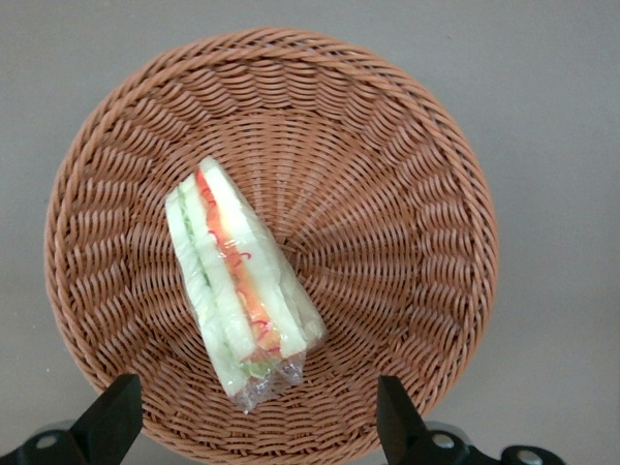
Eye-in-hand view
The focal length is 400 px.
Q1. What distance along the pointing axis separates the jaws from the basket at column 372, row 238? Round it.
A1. Approximately 5 inches

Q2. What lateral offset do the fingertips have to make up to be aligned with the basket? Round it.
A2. 3 inches to the right

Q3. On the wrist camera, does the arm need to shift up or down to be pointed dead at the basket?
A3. Up

